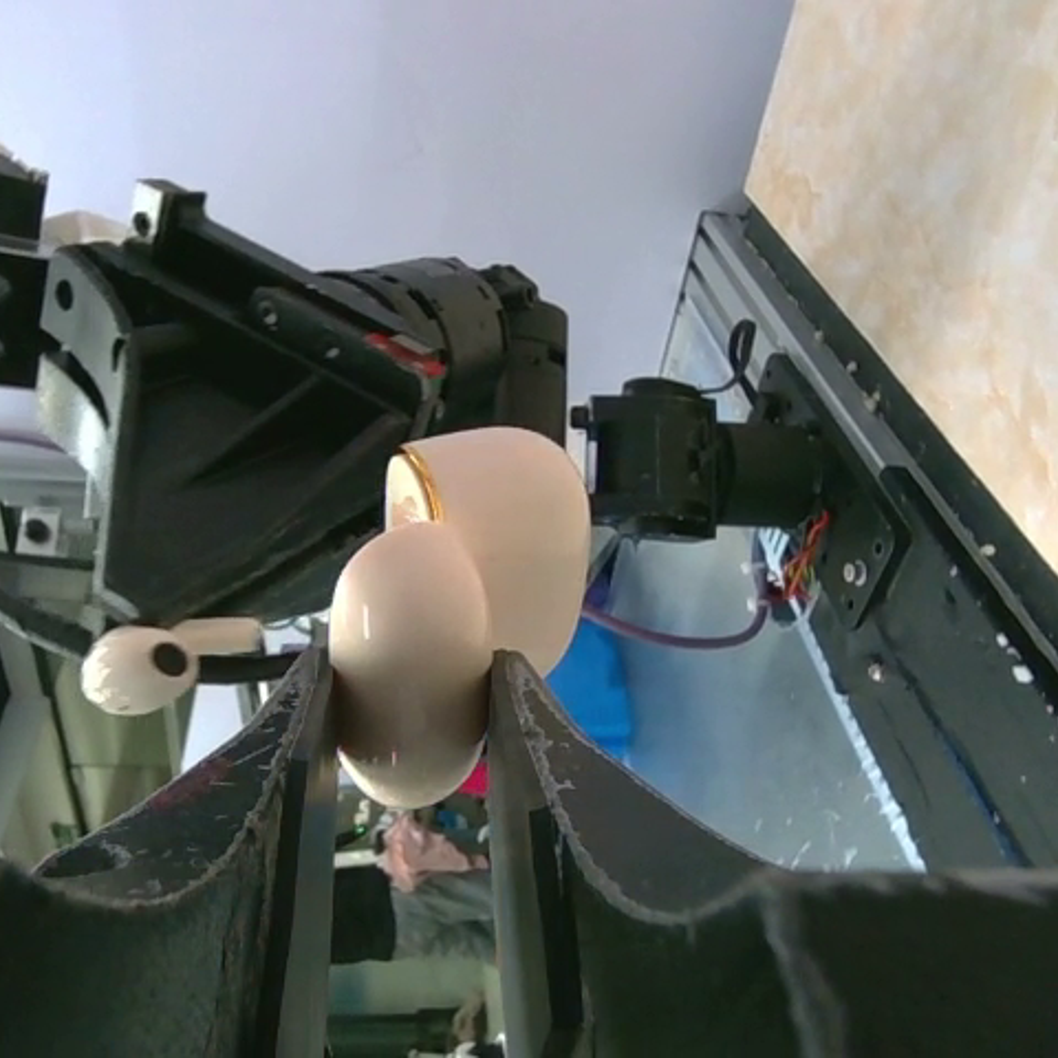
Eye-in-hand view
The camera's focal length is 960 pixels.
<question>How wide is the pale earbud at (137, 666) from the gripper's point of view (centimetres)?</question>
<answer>Somewhere near 1.9 cm.</answer>
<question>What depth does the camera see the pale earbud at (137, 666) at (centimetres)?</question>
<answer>About 15.6 cm.</answer>
